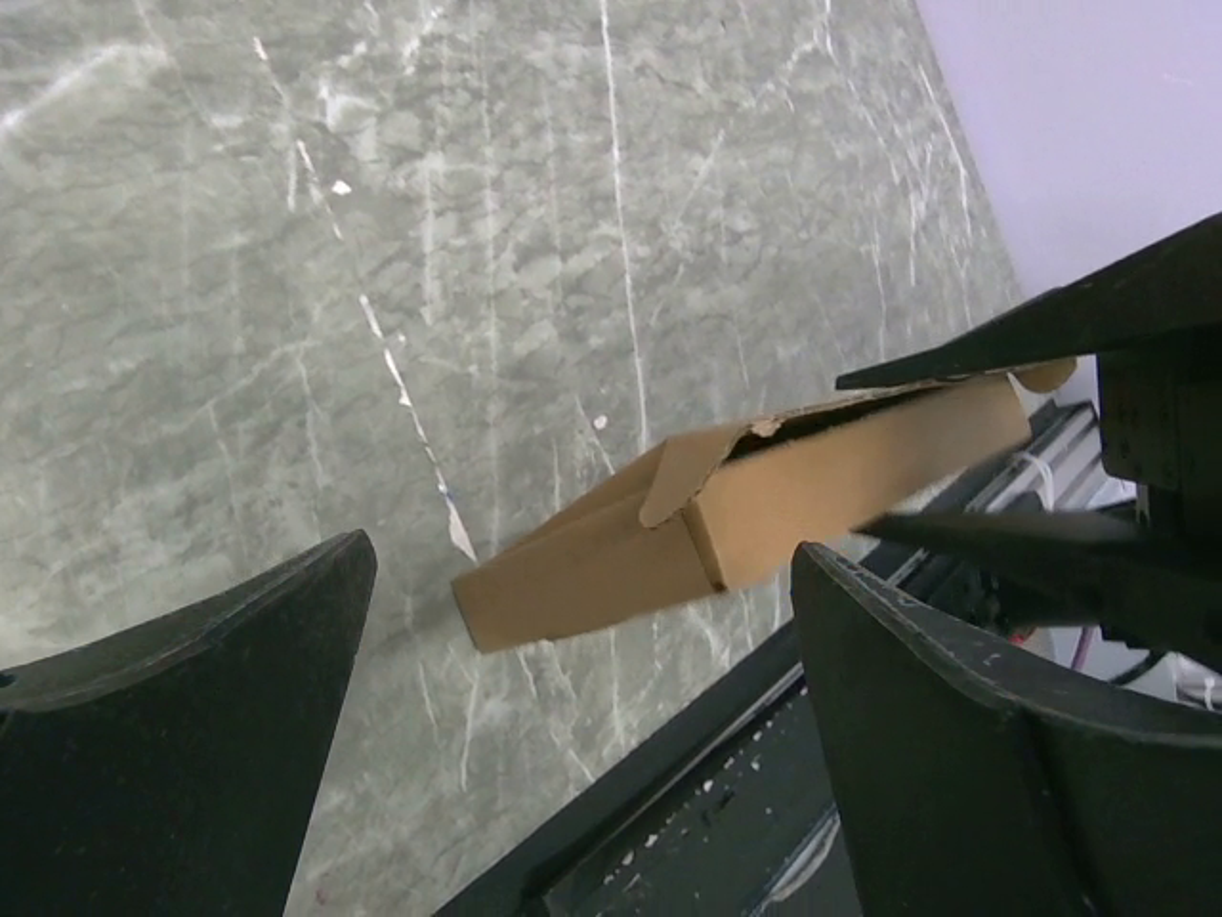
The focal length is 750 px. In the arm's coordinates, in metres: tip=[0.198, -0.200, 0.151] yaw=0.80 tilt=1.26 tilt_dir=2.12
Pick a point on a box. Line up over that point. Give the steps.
Box: at (715, 507)
Going straight down, the gripper lands at: (342, 606)
Gap right in the image ~ 0.041 m
Gap up in the image ~ 0.016 m
Image right, in the arm's axes = (cos(yaw), sin(yaw)) = (cos(0.80), sin(0.80)) = (0.697, 0.717)
Image up, in the arm's axes = (-sin(yaw), cos(yaw)) = (-0.717, 0.697)
Move = gap right * image right + gap up * image up = 0.041 * (0.697, 0.717) + 0.016 * (-0.717, 0.697) = (0.017, 0.041) m
New position = tip + move = (0.198, -0.200) + (0.017, 0.041) = (0.215, -0.159) m
Distance to move = sqrt(0.017**2 + 0.041**2) = 0.044 m
Already lined up (within 0.02 m)? 0.044 >= 0.02, so no
